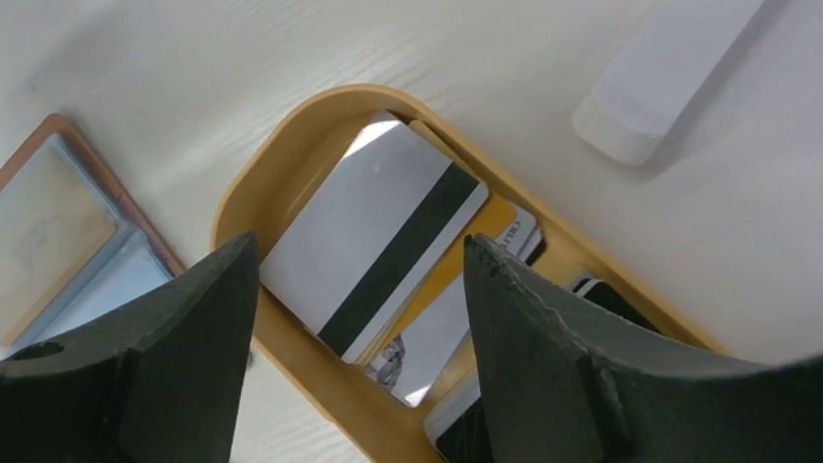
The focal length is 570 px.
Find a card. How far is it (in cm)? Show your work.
Pixel: (389, 211)
Endpoints: (302, 322), (436, 149)
Span in the image = √((436 - 302)² + (322 - 149)²) = 219 px
Real span ≈ 8.6 cm
Depth = focal length · real span / span in the image = 570 · 8.6 / 219 = 22.4 cm
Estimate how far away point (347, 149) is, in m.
0.23
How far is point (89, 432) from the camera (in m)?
0.06
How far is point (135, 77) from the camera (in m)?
0.28
